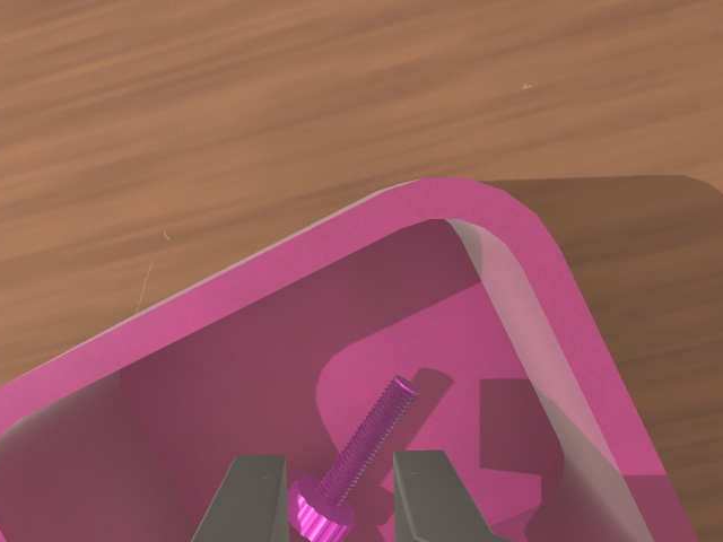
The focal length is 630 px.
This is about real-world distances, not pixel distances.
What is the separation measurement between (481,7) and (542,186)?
49 mm

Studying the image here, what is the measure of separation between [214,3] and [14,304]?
0.330 feet

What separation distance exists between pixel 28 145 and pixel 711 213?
0.18 meters

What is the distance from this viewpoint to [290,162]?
16.9 cm

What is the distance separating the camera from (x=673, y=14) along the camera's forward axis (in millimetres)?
164

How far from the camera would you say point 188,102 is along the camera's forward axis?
0.17 meters

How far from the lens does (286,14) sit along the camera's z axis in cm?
16.4

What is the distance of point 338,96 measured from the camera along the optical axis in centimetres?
16.6

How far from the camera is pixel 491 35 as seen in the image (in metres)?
0.17

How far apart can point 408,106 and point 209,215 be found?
0.200ft

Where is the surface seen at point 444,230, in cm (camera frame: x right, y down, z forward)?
(2.2, -1.1, 16.8)

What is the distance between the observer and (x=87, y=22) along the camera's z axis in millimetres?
164

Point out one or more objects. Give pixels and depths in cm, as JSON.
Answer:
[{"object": "bin", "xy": [318, 379], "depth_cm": 17.3}, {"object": "bolt", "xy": [325, 499], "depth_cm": 16.4}]

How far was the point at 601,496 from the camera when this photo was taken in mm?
146

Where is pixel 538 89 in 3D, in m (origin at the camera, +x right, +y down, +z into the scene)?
(0.046, -0.047, 0.166)
